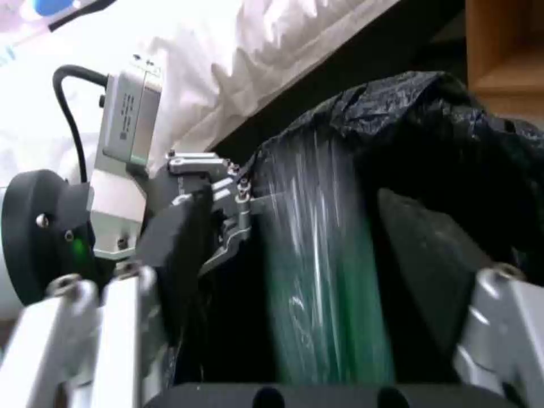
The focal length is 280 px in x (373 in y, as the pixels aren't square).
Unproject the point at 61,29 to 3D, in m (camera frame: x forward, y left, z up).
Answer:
(0.402, 0.313, 0.195)

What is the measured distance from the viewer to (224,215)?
7.79 inches

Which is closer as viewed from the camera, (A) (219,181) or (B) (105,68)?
(A) (219,181)

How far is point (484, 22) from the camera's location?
0.780 m

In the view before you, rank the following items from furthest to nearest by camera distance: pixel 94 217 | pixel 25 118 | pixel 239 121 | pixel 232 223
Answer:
pixel 239 121 > pixel 25 118 > pixel 232 223 > pixel 94 217

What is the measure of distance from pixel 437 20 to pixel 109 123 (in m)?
0.988

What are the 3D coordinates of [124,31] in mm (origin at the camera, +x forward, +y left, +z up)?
(420, 229, 201)

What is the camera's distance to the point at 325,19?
0.592 meters

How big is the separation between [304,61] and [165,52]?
292 millimetres

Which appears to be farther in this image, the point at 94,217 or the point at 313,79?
the point at 313,79

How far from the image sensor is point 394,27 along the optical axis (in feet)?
2.465

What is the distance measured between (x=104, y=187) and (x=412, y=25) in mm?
886

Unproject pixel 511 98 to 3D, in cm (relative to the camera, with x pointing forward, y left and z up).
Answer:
(75.3, -65.8, 22.1)

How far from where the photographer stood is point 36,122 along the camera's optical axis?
387mm

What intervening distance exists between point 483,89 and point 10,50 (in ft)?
3.531

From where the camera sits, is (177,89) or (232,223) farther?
(177,89)

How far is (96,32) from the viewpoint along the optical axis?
407mm

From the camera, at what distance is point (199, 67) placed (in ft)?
1.546

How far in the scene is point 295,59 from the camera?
1.901 ft

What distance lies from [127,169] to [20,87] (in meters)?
0.349

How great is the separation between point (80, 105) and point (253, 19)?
307mm

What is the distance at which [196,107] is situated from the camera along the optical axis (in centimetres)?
48.9

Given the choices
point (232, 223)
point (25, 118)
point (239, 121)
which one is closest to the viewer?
point (232, 223)
